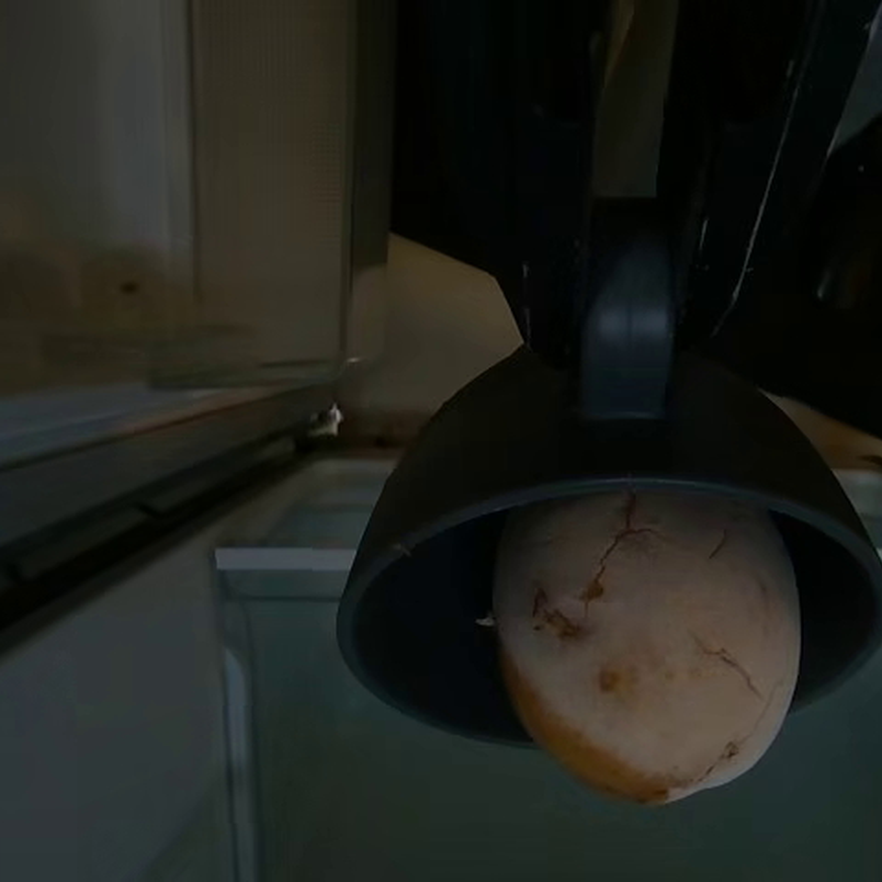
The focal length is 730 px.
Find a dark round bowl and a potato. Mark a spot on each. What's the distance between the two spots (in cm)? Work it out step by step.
Dark round bowl: at (438, 506), depth ≈ 9.2 cm
Potato: at (645, 644), depth ≈ 9.5 cm
Difference across the image ≈ 3.2 cm
Depth difference = 9.5 - 9.2 = 0.3 cm
Distance = sqrt(difference across the image^2 + depth difference^2) = sqrt(3.2^2 + 0.3^2) = 3.2 cm
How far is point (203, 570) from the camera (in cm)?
35.7
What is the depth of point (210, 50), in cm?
29.1
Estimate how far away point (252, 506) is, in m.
0.426
